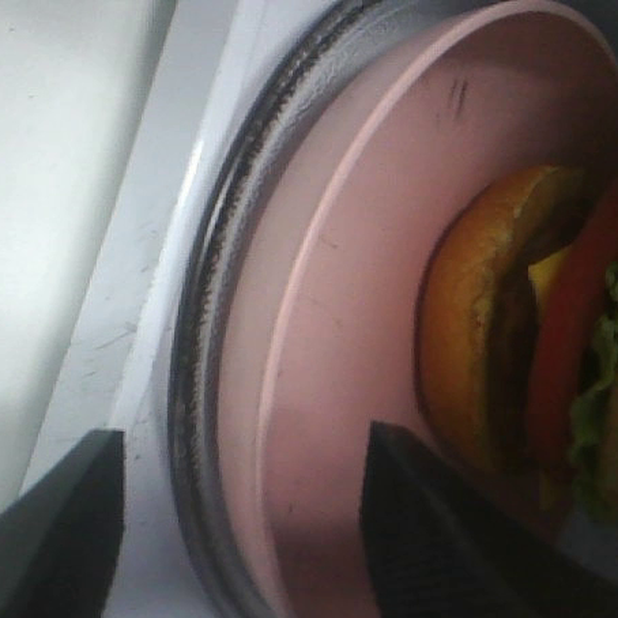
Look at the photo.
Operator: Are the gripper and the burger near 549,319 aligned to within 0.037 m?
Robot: no
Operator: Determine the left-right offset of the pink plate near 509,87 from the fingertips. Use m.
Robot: 0.082 m right
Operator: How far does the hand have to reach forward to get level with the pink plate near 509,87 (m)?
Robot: 0.113 m
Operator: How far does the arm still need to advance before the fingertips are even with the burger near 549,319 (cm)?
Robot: 6.8 cm
